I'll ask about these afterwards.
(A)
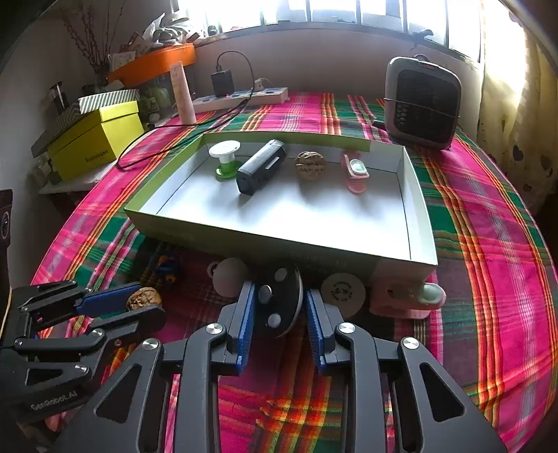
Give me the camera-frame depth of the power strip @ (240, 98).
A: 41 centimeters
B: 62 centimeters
A

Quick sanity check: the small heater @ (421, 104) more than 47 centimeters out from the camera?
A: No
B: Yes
A

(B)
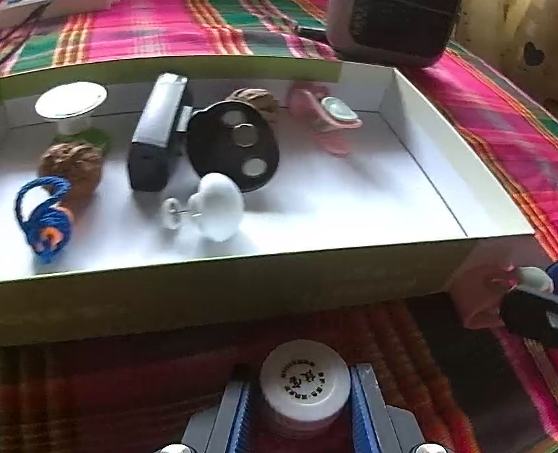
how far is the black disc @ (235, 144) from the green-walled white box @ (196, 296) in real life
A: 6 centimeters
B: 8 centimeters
B

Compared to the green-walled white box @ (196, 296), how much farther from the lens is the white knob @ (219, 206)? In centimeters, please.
3 centimeters

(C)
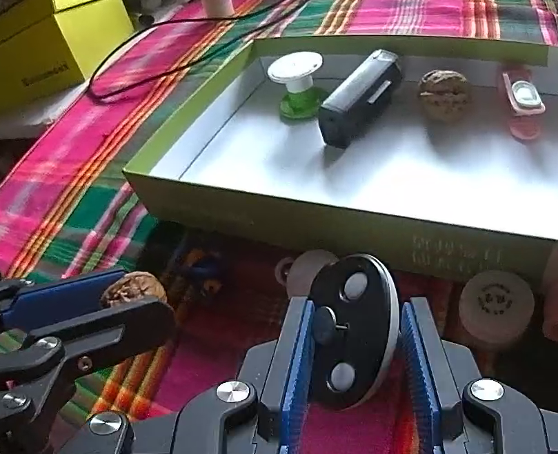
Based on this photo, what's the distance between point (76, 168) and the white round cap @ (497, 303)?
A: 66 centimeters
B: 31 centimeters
B

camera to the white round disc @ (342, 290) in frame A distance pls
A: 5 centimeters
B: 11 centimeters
B

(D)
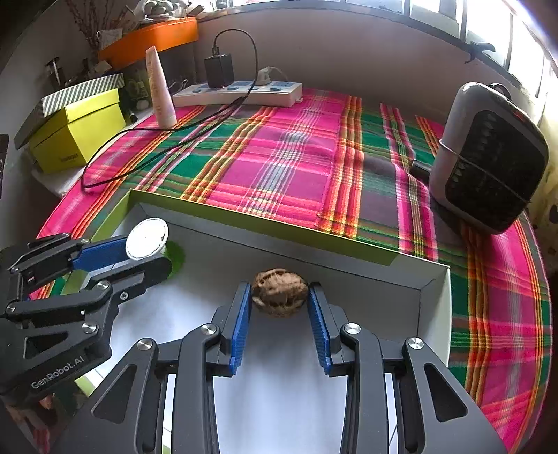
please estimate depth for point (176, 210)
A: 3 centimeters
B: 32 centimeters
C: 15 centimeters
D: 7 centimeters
C

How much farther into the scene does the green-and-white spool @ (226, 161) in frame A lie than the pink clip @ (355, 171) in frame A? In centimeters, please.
4 centimeters

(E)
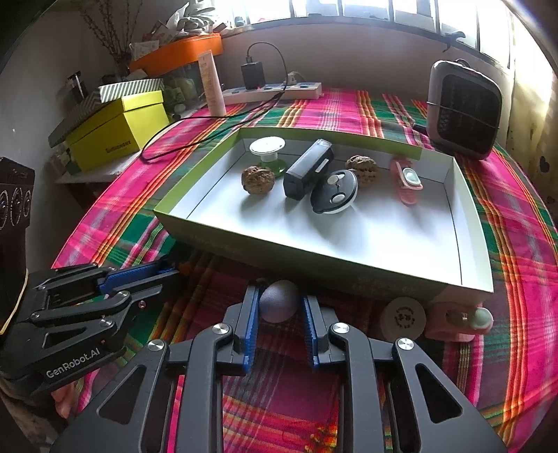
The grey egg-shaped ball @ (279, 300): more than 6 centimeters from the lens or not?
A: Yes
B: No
A

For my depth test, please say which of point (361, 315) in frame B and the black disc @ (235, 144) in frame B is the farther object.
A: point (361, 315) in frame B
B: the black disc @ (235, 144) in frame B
B

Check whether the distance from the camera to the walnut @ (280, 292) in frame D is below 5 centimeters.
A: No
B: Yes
A

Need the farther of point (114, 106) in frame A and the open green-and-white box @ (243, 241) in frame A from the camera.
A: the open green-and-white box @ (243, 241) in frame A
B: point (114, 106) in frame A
B

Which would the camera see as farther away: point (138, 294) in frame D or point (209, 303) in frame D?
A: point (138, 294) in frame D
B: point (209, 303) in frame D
B

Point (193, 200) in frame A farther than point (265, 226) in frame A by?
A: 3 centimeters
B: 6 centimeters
A

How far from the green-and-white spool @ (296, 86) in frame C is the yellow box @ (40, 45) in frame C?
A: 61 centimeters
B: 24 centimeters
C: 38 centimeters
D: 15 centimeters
C

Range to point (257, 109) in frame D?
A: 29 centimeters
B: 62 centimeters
A

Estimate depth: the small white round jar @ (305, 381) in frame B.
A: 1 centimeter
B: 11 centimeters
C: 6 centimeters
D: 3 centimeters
B

